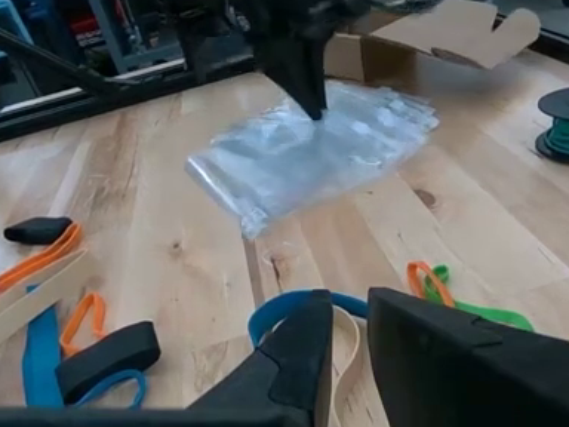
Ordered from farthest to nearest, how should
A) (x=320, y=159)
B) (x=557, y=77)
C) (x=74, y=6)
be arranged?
(x=74, y=6) → (x=557, y=77) → (x=320, y=159)

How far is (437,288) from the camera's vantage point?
259 mm

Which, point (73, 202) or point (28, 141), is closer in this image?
point (73, 202)

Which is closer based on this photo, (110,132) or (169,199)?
(169,199)

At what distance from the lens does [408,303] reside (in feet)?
0.30

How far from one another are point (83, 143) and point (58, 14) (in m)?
1.99

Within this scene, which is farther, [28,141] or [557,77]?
[28,141]

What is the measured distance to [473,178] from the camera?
0.35 m

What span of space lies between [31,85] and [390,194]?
2.55 metres

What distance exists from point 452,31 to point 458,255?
334 mm

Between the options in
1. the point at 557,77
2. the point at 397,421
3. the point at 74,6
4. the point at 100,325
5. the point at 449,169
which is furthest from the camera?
the point at 74,6

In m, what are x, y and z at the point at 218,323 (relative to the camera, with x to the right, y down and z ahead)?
(-0.039, 0.066, 0.287)

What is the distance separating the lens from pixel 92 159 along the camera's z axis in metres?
0.55

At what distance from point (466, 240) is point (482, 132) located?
0.479 ft

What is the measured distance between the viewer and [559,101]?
1.130 feet

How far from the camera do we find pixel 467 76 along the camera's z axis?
0.51 metres

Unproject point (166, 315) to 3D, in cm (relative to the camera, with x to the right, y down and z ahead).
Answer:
(-7.4, 6.4, 30.4)

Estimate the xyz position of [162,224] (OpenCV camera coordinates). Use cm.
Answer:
(-10.0, 0.9, 39.6)

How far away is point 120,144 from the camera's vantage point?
567mm

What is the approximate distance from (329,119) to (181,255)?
0.22m

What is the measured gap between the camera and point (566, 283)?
0.814 ft

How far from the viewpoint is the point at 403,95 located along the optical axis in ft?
1.61
